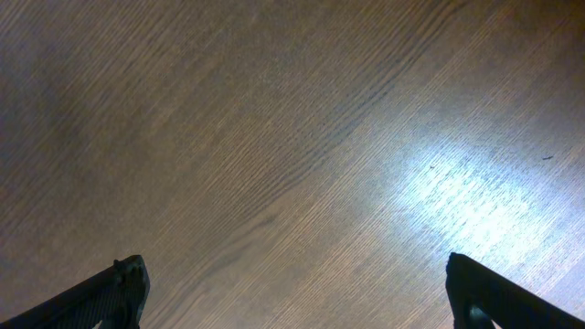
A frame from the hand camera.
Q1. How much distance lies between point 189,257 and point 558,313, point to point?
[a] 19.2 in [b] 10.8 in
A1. [b] 10.8 in

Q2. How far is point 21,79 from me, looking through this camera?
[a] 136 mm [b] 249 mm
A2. [b] 249 mm

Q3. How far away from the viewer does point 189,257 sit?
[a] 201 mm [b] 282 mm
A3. [b] 282 mm

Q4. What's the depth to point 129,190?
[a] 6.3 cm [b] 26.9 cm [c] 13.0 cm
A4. [b] 26.9 cm

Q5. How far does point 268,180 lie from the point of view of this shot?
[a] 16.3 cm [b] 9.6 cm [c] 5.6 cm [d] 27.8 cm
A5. [d] 27.8 cm

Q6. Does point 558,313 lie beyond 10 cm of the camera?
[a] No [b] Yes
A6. [a] No

